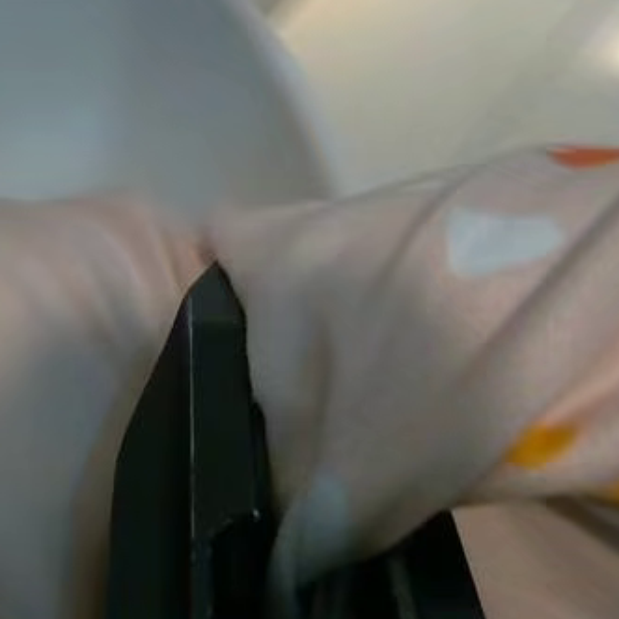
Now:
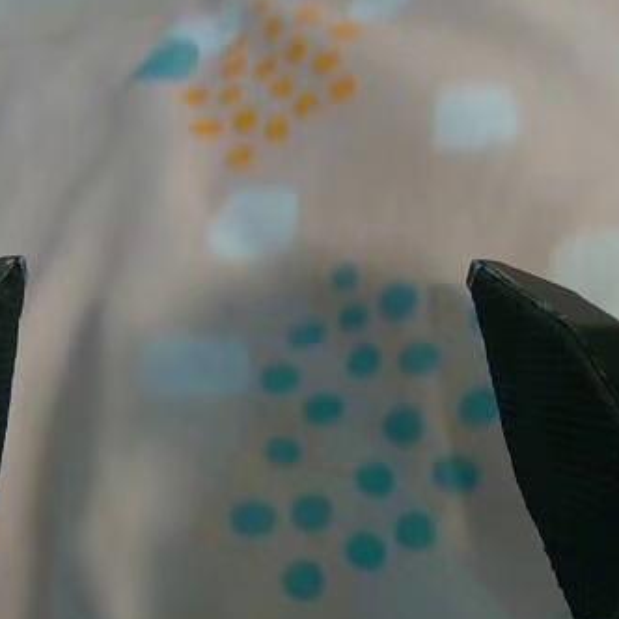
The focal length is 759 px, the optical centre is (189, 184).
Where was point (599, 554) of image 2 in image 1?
on the gripper
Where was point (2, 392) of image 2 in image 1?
on the gripper
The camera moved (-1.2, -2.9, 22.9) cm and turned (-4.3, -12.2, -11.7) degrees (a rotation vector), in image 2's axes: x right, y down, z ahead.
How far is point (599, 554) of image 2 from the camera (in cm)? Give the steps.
Match in image 1: it moves with the camera, so can't triangulate
Depth by eye ≈ 7.9 cm
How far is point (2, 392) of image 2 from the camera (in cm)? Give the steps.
Match in image 1: it moves with the camera, so can't triangulate
Depth by eye ≈ 10.1 cm
